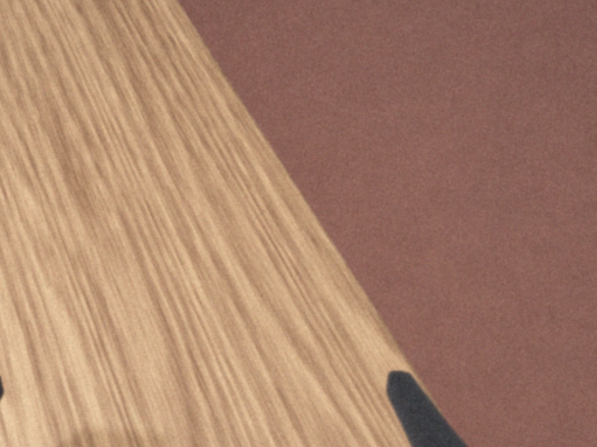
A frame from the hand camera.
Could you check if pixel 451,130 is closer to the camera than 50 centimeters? No.
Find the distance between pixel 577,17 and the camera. Roughly 133.2 centimeters.
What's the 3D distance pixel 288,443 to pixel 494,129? Roughly 110.8 centimeters.
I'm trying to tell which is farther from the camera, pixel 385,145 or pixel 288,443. Pixel 385,145.
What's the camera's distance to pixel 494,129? Roughly 115.1 centimeters.
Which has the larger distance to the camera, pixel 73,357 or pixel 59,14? Pixel 59,14.
